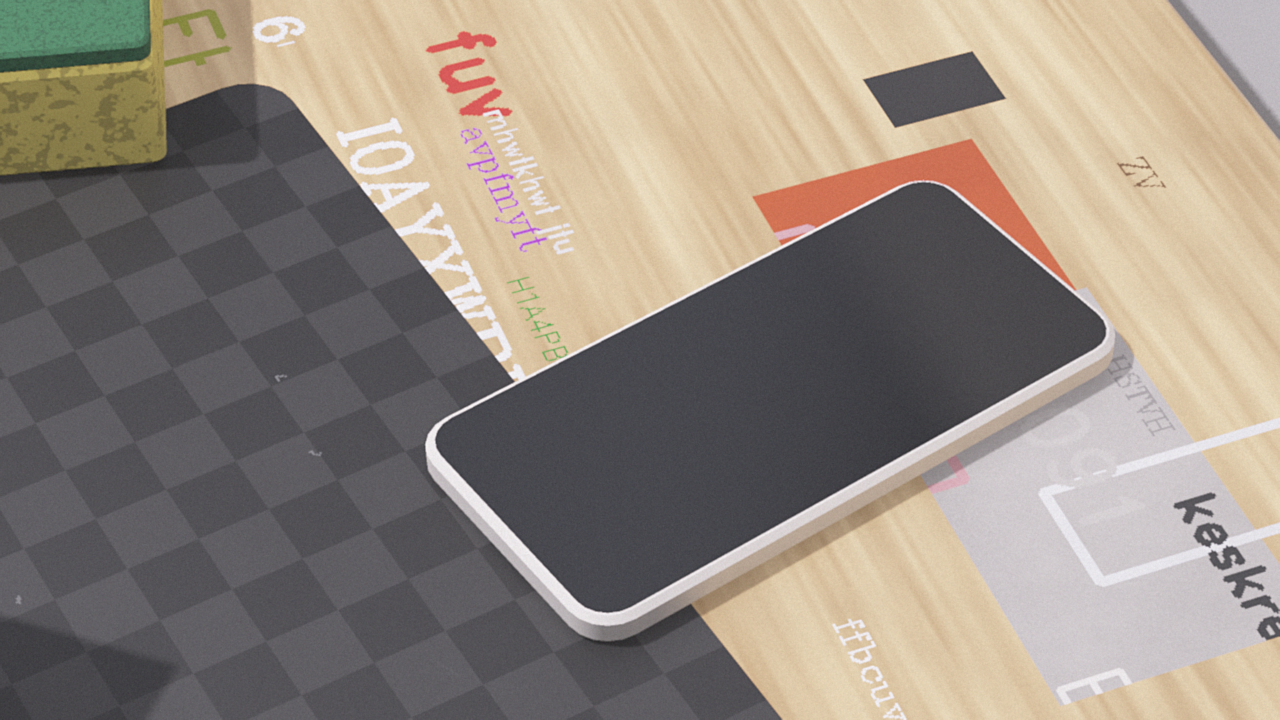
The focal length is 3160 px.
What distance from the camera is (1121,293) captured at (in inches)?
28.86

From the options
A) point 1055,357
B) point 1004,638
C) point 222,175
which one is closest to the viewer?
point 1004,638

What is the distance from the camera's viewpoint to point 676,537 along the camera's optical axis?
2.197 feet

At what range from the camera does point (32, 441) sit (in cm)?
70.3

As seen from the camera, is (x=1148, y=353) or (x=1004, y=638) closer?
(x=1004, y=638)

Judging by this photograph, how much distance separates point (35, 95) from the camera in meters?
0.75

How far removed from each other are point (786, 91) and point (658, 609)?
0.577 feet

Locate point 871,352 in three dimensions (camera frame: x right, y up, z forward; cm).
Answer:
(5.2, 0.2, 70.8)

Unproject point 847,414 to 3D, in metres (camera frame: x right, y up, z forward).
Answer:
(0.046, -0.012, 0.695)

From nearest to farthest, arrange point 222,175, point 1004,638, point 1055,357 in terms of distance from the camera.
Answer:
point 1004,638 < point 1055,357 < point 222,175

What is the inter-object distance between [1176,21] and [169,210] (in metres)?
0.26

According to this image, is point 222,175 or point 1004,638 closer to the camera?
point 1004,638

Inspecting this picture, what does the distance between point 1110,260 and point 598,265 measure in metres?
0.12

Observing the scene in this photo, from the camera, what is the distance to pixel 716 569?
0.67 meters

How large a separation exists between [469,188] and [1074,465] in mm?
165

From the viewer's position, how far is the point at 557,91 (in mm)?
786

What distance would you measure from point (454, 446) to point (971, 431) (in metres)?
0.11

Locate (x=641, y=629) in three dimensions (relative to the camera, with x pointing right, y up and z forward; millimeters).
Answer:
(0, -56, 660)

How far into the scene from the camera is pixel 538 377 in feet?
2.31

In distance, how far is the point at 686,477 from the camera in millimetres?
682

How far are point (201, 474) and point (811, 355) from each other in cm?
13.8

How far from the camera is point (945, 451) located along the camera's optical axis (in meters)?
0.69
